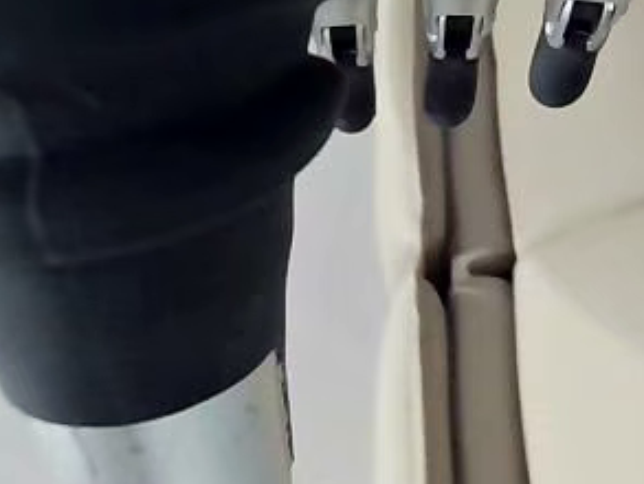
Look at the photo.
Q: distance from camera to point (150,203) in centimetres? Round it. Spell it out.
A: five centimetres
Q: what is distance of point (223,311) to the camera
Answer in centimetres. Round it. Spell it out.
A: six centimetres
Q: Can you tell how far point (102,260) is from the camera in centimetres? Round it. Spell it out.
A: five centimetres
Q: Of point (559,100) and point (172,474), is the latter farther from the camera? Answer yes or no.
A: no
Q: Give me the depth of point (183,141). Answer in centimetres. Round it. Spell it out.
A: five centimetres
Q: Between point (172,474) and point (183,141), what's the distance in centimetres? Round it. Spell it out.
A: three centimetres
